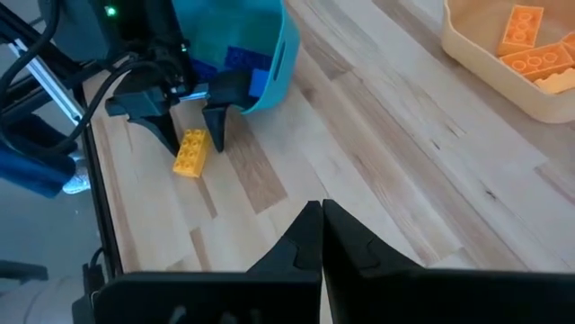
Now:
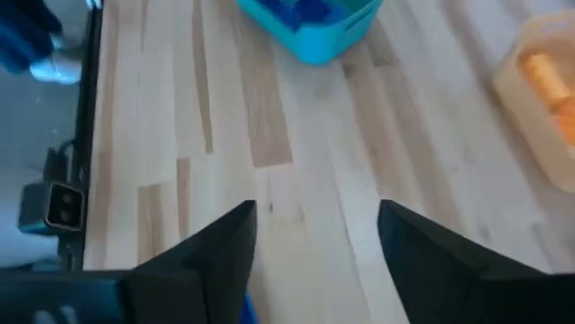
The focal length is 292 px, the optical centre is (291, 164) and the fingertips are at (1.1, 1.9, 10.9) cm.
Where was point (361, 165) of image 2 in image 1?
[350, 173]
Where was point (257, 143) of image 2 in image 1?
[252, 192]
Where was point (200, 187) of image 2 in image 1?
[216, 249]
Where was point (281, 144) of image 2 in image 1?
[273, 184]
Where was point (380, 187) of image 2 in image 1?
[374, 187]
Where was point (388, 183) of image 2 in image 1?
[380, 180]
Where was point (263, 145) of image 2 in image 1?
[258, 191]
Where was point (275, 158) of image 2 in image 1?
[271, 199]
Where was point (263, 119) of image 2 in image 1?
[250, 167]
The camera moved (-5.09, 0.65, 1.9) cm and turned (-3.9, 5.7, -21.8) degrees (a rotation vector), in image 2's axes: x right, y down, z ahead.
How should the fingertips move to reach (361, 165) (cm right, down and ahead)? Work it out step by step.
In image 1: (350, 173)
Lens distortion: small
With the camera's turn undone = (350, 173) rotated by (3.9, -5.7, 21.8) degrees = (317, 169)
Parallax in x = 317 - 361 = -44 px
Pixels from centre = 317 - 291 = 26 px
Depth = (focal length · move right - pixels from centre · move ahead) / parallax = (292 · (-5.09) - 26 · 1.9) / (-44) = (-1486.28 - 49.4) / (-44) = -1535.68 / (-44) = 34.9 cm
Right of the camera = (x - centre x) · depth / focal length = (361 - 291) · 34.9 / 292 = 8.4 cm
Down from the camera = (y - centre y) · depth / focal length = (165 - 164) · 34.9 / 292 = 0.1 cm
Offset = (right, down, depth) - fingertips = (8.4, 0.1, 34.9) - (1.1, 1.9, 10.9) = (7.3, -1.8, 24.0) cm
If I closed now, would that point be between the fingertips? no
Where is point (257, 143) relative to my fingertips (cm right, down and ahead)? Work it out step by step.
In image 1: (252, 192)
Lens distortion: small
With the camera's turn undone = (252, 192) rotated by (3.9, -5.7, 21.8) degrees = (219, 151)
Parallax in x = 219 - 257 = -38 px
Pixels from centre = 219 - 291 = -72 px
Depth = (focal length · move right - pixels from centre · move ahead) / parallax = (292 · (-5.09) - (-72) · 1.9) / (-38) = (-1486.28 - (-136.8)) / (-38) = -1349.48 / (-38) = 35.5 cm
Right of the camera = (x - centre x) · depth / focal length = (257 - 291) · 35.5 / 292 = -4.1 cm
Down from the camera = (y - centre y) · depth / focal length = (143 - 164) · 35.5 / 292 = -2.6 cm
Offset = (right, down, depth) - fingertips = (-4.1, -2.6, 35.5) - (1.1, 1.9, 10.9) = (-5.2, -4.5, 24.6) cm
If I closed now, would that point be between the fingertips? no
